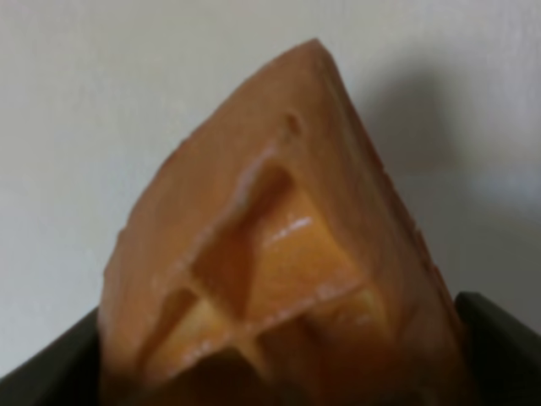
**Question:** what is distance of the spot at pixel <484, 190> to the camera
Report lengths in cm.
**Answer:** ~16.7 cm

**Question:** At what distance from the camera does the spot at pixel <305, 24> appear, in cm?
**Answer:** ~16.5 cm

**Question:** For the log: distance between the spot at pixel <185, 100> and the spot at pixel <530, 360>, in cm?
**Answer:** ~13.0 cm

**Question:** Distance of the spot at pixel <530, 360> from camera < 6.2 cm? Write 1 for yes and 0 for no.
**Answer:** 0

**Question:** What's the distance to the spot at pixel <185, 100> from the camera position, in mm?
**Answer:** ~174 mm

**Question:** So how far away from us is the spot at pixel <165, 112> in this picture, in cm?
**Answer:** ~17.5 cm

